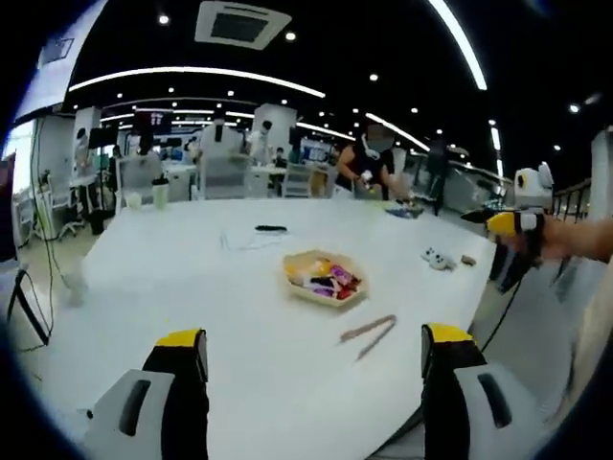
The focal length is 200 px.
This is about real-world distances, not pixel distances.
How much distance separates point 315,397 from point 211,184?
1751 mm

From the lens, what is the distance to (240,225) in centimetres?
74.4

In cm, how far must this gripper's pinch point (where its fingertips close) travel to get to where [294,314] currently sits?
26.4

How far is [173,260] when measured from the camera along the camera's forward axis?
448mm

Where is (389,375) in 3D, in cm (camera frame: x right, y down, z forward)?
(12.7, 22.5, 25.0)

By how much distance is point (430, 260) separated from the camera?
656 millimetres

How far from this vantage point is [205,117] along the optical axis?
458.1 cm

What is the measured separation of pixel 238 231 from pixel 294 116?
206.64 inches

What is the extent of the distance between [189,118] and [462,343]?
6.542 meters

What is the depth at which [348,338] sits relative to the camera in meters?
0.324

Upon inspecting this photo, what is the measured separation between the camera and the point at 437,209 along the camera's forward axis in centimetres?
189.7

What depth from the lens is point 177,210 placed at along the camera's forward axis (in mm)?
810

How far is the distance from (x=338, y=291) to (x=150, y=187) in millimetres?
1856

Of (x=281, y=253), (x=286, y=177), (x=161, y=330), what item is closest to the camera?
(x=161, y=330)

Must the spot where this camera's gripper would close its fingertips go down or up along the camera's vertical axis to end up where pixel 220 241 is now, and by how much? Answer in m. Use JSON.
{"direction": "up", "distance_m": 0.030}

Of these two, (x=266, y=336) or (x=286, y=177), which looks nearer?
(x=266, y=336)

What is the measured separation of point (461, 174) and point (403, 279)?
548.8 cm

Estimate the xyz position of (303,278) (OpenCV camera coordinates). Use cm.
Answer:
(-1.6, 9.7, 44.3)

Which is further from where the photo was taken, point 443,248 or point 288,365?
point 443,248

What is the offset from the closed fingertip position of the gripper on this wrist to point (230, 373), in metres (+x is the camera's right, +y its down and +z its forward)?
(-0.111, 0.147, 0.099)

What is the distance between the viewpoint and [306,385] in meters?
0.229

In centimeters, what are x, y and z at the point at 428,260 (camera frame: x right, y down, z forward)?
(45.3, 9.8, 67.8)

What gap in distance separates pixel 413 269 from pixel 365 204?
3.242 feet

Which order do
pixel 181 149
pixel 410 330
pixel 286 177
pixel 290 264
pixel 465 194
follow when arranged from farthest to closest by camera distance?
pixel 181 149 > pixel 465 194 > pixel 286 177 > pixel 290 264 > pixel 410 330

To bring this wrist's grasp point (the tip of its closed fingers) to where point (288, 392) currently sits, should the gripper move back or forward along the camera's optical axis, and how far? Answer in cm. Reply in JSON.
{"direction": "forward", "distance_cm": 9.0}

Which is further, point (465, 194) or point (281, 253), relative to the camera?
point (465, 194)

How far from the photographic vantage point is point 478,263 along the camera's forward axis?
74.5 centimetres
